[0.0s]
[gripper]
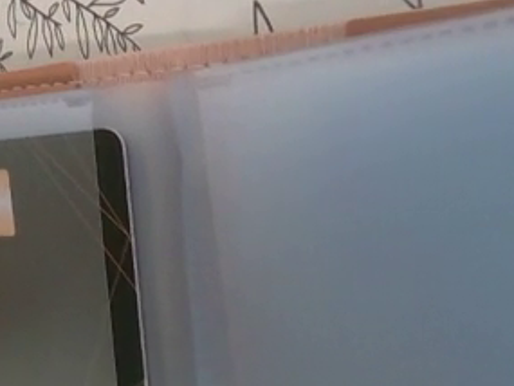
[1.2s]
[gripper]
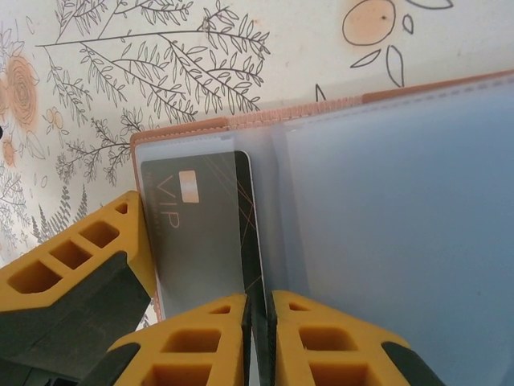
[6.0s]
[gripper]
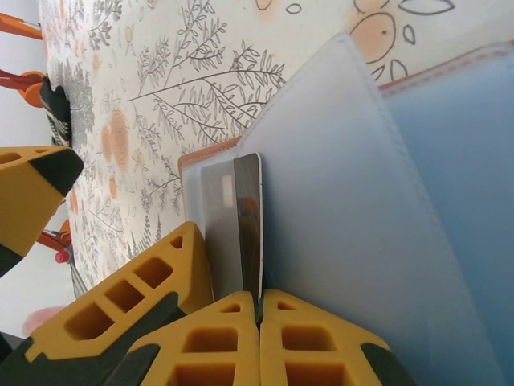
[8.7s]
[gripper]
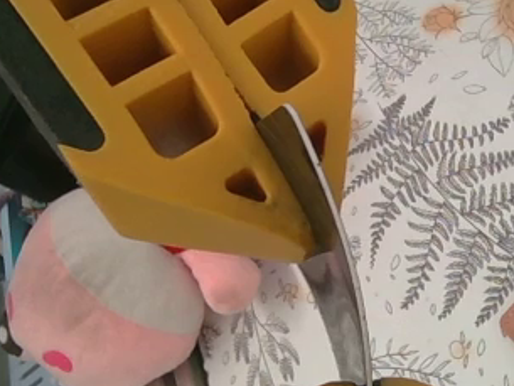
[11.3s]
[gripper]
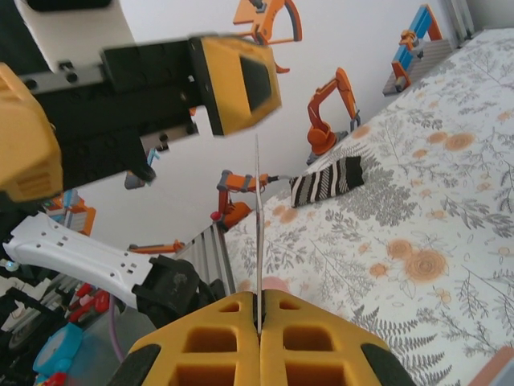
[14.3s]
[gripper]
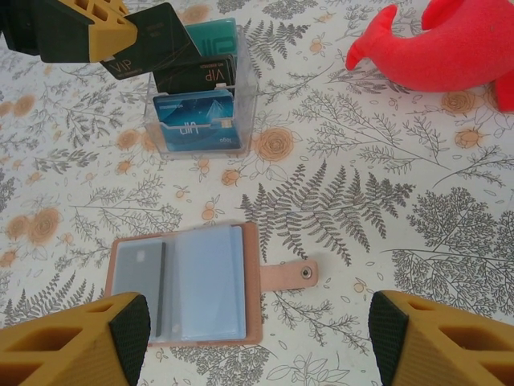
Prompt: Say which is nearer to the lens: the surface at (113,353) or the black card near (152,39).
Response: the surface at (113,353)

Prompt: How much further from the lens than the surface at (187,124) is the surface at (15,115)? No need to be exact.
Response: 14 centimetres

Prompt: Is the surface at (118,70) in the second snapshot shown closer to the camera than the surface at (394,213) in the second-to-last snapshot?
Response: yes

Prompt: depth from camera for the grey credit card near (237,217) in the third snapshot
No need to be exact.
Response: 12 centimetres

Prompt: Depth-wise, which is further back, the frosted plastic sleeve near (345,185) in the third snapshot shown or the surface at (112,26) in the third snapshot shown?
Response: the surface at (112,26) in the third snapshot shown

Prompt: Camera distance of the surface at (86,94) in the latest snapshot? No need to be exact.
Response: 44 centimetres

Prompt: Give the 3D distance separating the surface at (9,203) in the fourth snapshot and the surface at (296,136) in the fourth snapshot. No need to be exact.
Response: 49 centimetres

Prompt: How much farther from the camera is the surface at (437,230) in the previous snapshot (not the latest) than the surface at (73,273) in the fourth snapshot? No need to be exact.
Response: 6 centimetres

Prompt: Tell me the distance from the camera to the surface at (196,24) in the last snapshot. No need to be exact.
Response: 32 centimetres

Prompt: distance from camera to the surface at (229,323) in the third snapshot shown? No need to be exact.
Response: 7 centimetres

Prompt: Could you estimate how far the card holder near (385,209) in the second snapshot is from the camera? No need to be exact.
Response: 8 centimetres

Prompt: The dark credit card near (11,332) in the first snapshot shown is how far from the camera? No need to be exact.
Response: 12 centimetres

